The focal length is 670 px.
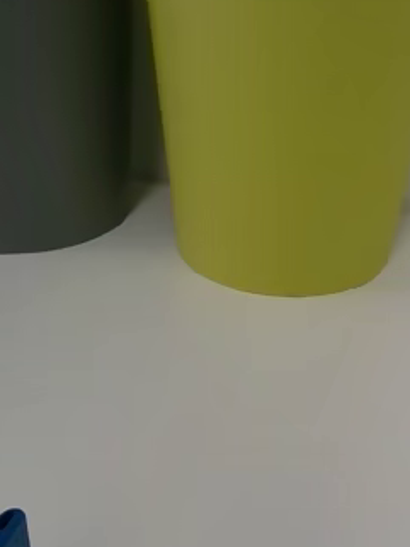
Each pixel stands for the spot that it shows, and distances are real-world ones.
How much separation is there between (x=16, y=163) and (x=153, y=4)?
0.454ft

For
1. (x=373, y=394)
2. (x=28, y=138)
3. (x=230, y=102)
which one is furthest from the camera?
(x=28, y=138)

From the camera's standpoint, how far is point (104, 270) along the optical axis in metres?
0.465

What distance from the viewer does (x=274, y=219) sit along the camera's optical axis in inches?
16.07

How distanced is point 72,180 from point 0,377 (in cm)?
17.0

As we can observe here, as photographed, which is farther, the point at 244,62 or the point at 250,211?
the point at 250,211

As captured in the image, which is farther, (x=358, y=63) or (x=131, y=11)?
(x=131, y=11)

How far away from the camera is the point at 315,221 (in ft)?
1.335

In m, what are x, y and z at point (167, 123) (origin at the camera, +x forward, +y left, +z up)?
(0.434, 0.022, 0.093)

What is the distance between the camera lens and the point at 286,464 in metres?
0.297

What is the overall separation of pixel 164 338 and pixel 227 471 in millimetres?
112

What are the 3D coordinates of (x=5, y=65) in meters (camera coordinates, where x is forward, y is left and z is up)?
(0.423, 0.118, 0.123)

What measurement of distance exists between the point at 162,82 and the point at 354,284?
0.177 m

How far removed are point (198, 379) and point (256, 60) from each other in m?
0.171

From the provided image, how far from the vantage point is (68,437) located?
1.035 ft

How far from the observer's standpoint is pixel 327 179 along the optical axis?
39.2 cm

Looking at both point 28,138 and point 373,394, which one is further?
point 28,138

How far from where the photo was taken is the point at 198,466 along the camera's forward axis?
0.297 m

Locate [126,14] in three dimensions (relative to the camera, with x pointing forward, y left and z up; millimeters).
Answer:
(465, 51, 171)

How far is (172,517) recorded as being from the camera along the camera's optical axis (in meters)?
0.271

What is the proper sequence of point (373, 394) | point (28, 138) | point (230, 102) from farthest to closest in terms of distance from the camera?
point (28, 138) > point (230, 102) > point (373, 394)

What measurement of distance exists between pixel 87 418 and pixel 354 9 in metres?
0.242

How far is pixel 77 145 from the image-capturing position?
1.539ft
